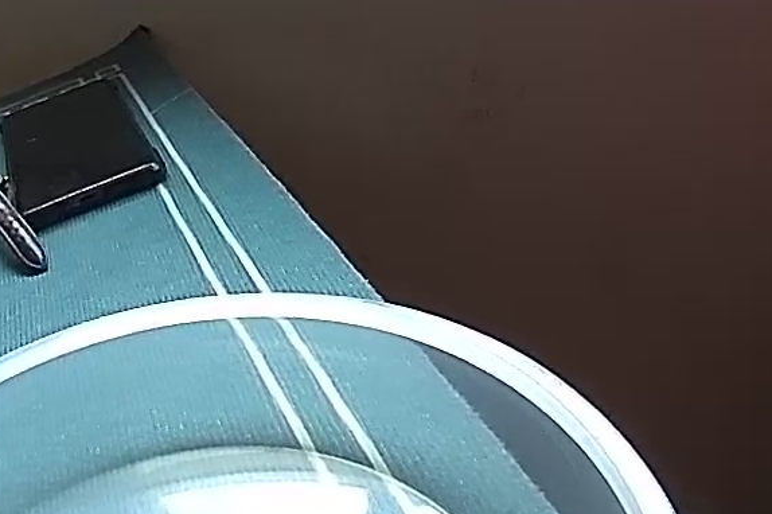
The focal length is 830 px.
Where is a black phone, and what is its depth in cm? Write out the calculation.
Position in the image: (77, 150)
Edges: (5, 174), (139, 126)
Size in pixels = √((139 - 5)² + (174 - 126)²) = 142 px
True size ≈ 7.7 cm
Depth = focal length · true size / size in pixels = 830 · 7.7 / 142 = 45.0 cm
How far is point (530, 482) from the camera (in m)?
0.20
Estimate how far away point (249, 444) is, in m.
0.24
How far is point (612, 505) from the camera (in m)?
0.16
